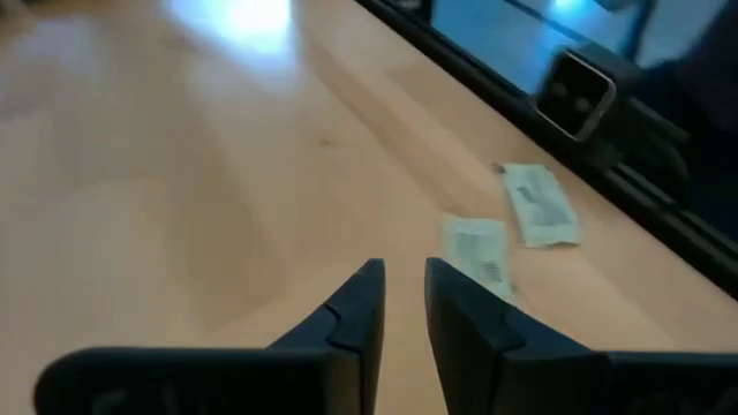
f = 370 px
point (351, 74) camera range - 0.301 metres
point (388, 141) z-depth - 0.256 metres
point (49, 183) camera distance - 0.218 metres
depth to point (517, 197) - 0.233 metres
Euclidean distance point (104, 244) to point (49, 183) - 0.064 metres
farther from lens, point (104, 244) or point (589, 173) - point (589, 173)
